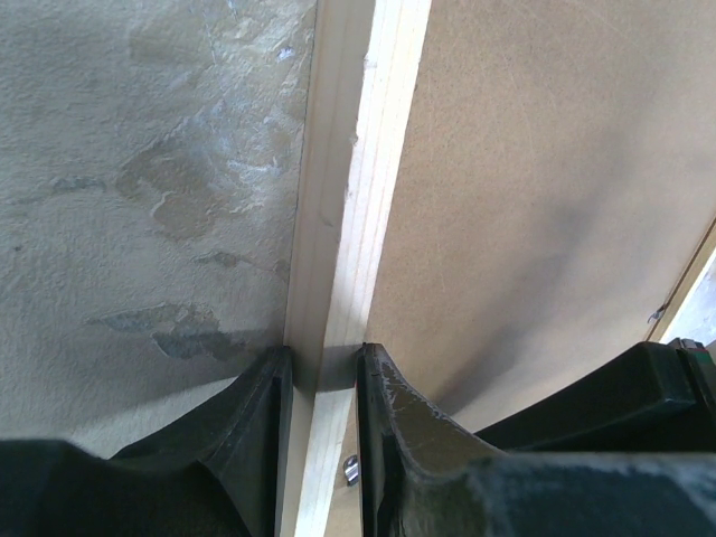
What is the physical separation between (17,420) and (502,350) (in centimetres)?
19.9

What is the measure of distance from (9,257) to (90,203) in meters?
0.02

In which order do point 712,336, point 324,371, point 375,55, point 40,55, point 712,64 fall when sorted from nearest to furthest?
point 40,55 < point 375,55 < point 324,371 < point 712,64 < point 712,336

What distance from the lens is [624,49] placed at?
179 mm

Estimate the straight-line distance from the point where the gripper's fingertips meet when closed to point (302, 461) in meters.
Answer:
0.04

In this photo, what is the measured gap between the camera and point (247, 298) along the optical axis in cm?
13.3

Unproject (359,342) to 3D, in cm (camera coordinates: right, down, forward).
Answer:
(0.0, 2.2, 14.1)

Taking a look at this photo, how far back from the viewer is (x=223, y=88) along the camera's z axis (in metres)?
0.10

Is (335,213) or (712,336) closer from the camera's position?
(335,213)

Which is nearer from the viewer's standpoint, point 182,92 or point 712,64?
point 182,92

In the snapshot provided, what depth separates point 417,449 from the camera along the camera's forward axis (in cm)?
7.2

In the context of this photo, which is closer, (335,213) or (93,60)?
(93,60)

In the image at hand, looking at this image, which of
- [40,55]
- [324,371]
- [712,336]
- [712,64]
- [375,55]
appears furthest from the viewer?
[712,336]

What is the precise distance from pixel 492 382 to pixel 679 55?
0.17 m

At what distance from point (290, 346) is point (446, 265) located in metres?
0.07

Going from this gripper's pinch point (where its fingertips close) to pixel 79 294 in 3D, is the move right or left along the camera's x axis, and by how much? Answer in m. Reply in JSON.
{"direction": "left", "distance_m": 0.051}

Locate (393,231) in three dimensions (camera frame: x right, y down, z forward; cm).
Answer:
(1.1, -1.2, 14.9)

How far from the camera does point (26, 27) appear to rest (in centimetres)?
7.7

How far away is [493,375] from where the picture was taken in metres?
0.25

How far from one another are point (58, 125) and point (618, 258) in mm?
274

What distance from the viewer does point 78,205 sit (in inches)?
3.74

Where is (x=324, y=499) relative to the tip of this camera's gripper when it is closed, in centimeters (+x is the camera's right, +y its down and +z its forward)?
(-0.2, 5.6, 2.2)

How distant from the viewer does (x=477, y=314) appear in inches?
8.13

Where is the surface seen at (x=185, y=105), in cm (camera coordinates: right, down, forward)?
(-3.6, -3.3, 9.8)

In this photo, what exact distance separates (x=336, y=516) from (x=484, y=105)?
0.574 ft

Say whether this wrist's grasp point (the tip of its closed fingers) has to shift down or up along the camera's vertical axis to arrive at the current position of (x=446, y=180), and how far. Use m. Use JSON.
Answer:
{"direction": "up", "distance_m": 0.054}

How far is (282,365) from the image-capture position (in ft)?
0.40
